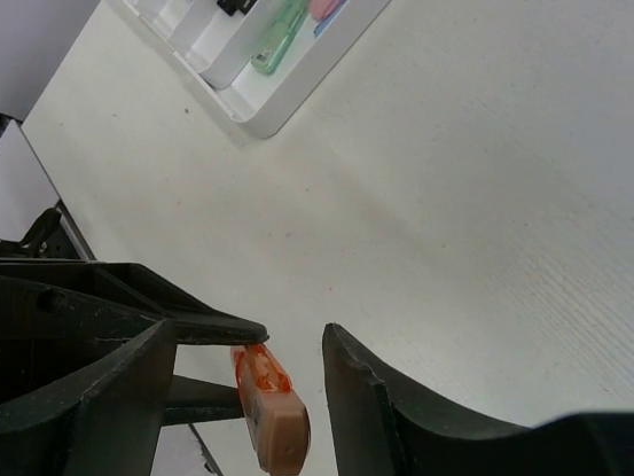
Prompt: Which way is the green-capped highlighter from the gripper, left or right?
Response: Right

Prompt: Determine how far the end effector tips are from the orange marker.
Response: 33 mm

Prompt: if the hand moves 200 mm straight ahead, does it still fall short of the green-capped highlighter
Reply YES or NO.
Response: YES

